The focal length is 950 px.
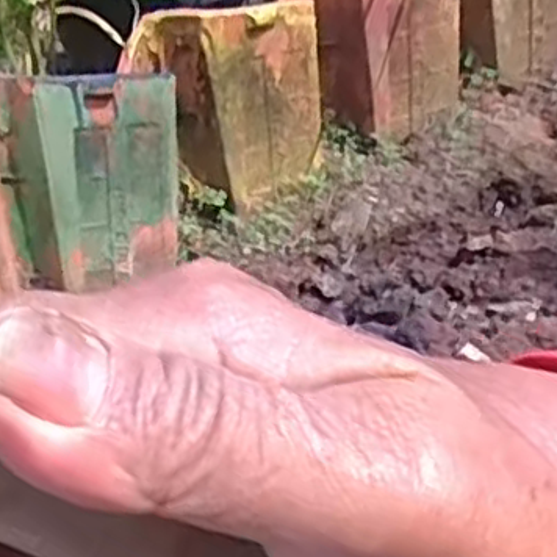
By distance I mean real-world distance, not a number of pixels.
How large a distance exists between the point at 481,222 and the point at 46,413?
94.7 cm

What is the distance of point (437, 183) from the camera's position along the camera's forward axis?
1078 millimetres

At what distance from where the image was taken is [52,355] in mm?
116

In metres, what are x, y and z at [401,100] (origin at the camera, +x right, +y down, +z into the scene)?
(0.140, -0.202, 1.107)

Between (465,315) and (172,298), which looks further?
(465,315)

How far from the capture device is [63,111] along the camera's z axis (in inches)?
35.93

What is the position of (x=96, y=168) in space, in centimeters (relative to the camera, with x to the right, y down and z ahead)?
(-17.8, -10.7, 94.2)

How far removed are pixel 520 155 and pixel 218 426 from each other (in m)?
1.04

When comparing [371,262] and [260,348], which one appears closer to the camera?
[260,348]

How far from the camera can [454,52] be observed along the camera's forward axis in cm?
111.8

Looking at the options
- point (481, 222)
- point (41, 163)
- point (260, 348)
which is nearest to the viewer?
point (260, 348)

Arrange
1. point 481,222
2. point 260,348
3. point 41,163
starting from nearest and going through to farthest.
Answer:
point 260,348, point 41,163, point 481,222

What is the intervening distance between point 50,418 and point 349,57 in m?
1.01

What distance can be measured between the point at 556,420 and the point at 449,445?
49mm

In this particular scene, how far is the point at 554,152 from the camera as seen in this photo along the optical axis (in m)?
1.15

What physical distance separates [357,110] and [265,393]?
1.01m

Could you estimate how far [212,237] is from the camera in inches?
40.34

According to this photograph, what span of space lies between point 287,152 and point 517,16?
333mm

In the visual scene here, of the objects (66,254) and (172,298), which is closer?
(172,298)

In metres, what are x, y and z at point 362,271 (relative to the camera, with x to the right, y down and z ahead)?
(0.089, -0.007, 1.019)

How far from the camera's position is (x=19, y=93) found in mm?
915

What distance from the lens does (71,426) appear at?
0.12 meters

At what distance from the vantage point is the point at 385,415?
0.13 meters
